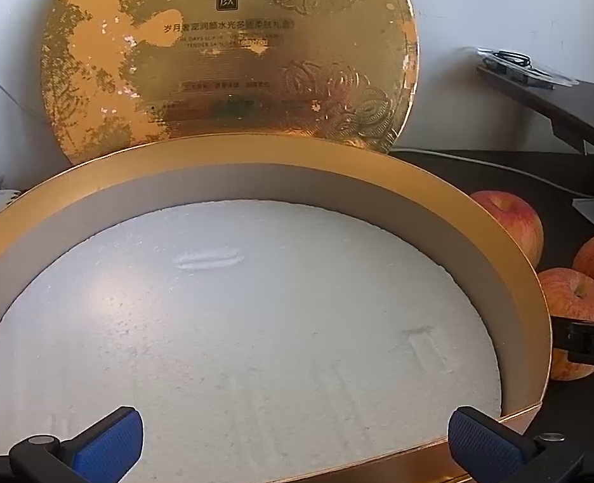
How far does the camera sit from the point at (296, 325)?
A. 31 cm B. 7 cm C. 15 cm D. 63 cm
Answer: A. 31 cm
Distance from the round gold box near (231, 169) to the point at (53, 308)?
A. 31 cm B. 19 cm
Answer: B. 19 cm
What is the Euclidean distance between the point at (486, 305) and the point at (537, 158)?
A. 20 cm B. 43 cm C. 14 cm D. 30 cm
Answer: B. 43 cm
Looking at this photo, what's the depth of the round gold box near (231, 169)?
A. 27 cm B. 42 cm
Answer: B. 42 cm
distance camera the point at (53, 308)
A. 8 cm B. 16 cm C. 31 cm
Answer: C. 31 cm
